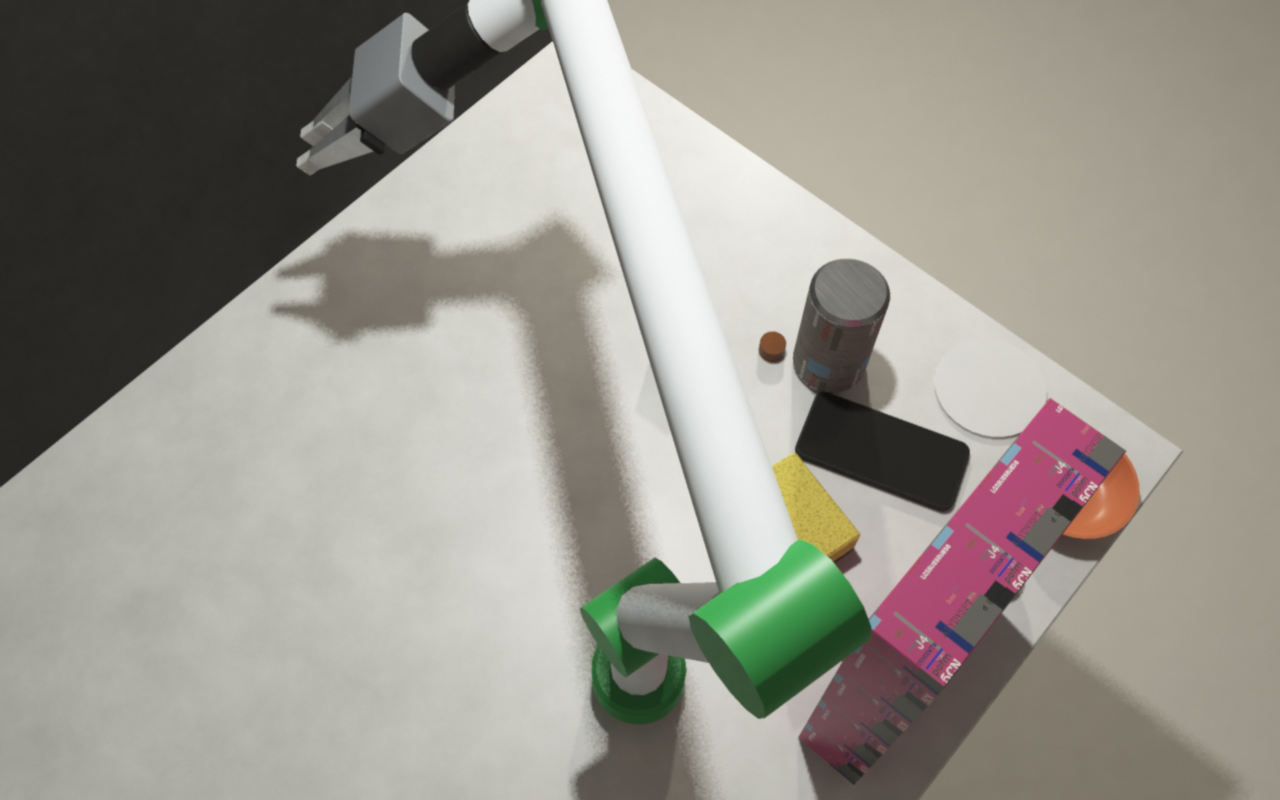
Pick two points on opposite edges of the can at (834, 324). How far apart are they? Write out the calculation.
Physical size ~ 6.2 cm
Endpoints: (802, 316), (877, 335)
Apparent size = sqrt((877 - 802)**2 + (335 - 316)**2) = 77 px
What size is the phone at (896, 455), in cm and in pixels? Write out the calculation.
Physical size ~ 14.0 cm
Endpoints: (805, 421), (960, 480)
Apparent size = sqrt((960 - 805)**2 + (480 - 421)**2) = 166 px
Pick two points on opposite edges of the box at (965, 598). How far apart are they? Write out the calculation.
Physical size ~ 5.4 cm
Endpoints: (916, 560), (995, 621)
Apparent size = sqrt((995 - 916)**2 + (621 - 560)**2) = 100 px
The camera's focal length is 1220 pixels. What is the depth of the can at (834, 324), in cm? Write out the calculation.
Depth = focal length * physical size / apparent size = 1220 * 6.2 / 77 = 98.2 cm
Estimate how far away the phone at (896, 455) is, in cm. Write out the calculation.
Depth = focal length * physical size / apparent size = 1220 * 14.0 / 166 = 102.9 cm
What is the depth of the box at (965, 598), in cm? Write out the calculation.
Depth = focal length * physical size / apparent size = 1220 * 5.4 / 100 = 65.9 cm
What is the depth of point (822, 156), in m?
2.107
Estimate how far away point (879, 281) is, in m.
0.991
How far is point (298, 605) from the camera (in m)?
0.989
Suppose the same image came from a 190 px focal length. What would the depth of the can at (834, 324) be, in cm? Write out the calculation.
Depth = focal length * physical size / apparent size = 190 * 6.2 / 77 = 15.3 cm
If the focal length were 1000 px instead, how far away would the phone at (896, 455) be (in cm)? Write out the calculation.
Depth = focal length * physical size / apparent size = 1000 * 14.0 / 166 = 84.3 cm
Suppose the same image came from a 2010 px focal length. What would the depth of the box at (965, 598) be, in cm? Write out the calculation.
Depth = focal length * physical size / apparent size = 2010 * 5.4 / 100 = 108.5 cm
